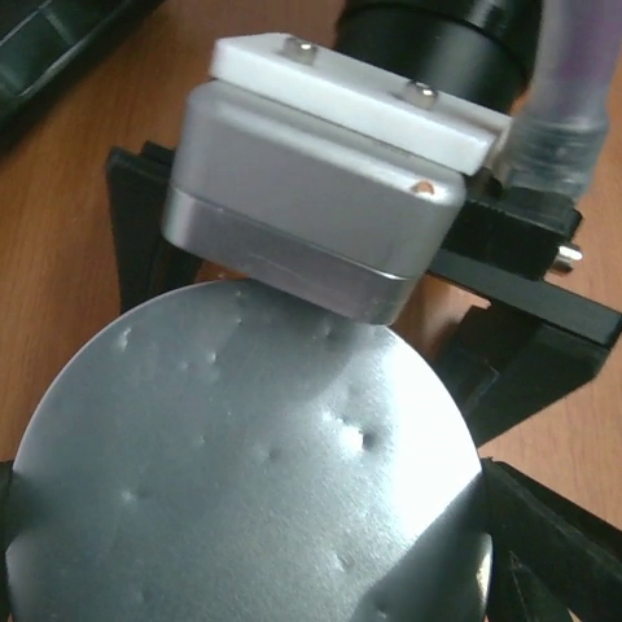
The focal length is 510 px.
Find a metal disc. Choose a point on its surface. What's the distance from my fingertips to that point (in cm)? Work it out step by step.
Where the fingertips would meet: pixel (247, 496), depth ≈ 9.5 cm
Metal disc: pixel (246, 454), depth ≈ 8.5 cm
Ahead = object depth - fingertip depth = 8.5 - 9.5 = -1.0 cm
Right of the fingertips ≈ 0.0 cm
Down from the fingertips ≈ -1.1 cm
Straight-line distance = sqrt(ahead^2 + right^2 + down^2) = sqrt((-1.0)^2 + 0.0^2 + (-1.1)^2) = 1.5 cm
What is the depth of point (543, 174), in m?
0.074
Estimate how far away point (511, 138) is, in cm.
7.6
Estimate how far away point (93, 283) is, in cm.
20.2
